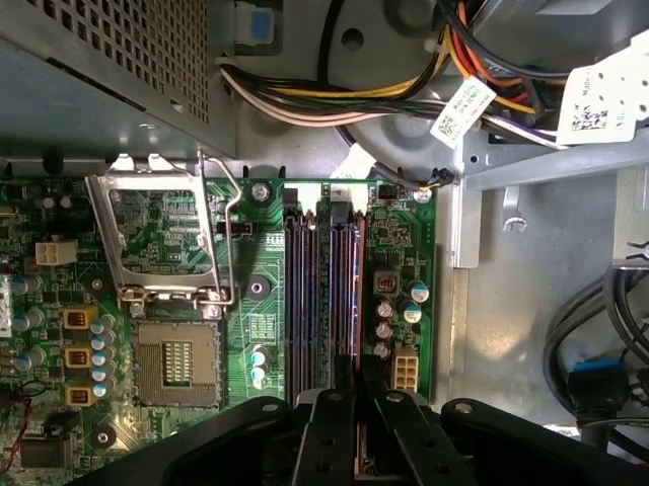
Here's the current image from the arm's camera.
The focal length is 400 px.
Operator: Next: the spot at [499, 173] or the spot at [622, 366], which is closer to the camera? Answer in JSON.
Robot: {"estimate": "spot at [499, 173]"}
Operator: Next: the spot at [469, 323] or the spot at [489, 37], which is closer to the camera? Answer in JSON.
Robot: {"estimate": "spot at [489, 37]"}
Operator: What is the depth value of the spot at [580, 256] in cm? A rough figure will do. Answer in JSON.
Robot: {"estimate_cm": 20}
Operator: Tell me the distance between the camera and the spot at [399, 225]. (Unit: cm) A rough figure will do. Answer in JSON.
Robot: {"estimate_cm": 18}
